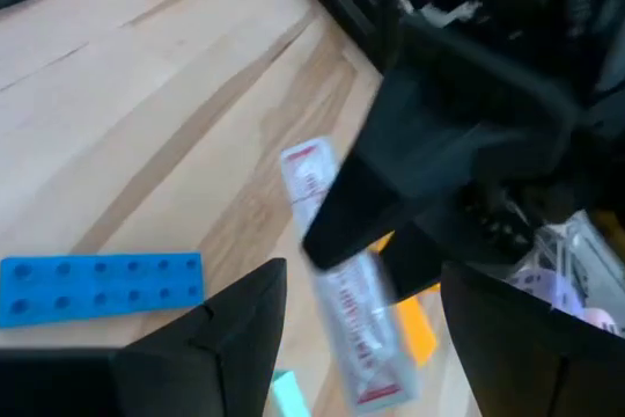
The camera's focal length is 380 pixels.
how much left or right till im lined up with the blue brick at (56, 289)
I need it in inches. The lateral move that lines the hand up with the blue brick at (56, 289) is 5.7 in to the left.
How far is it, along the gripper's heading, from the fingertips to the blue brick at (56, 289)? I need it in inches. In the pointing direction, the distance still to close between the jaws and the blue brick at (56, 289) is 2.4 in.
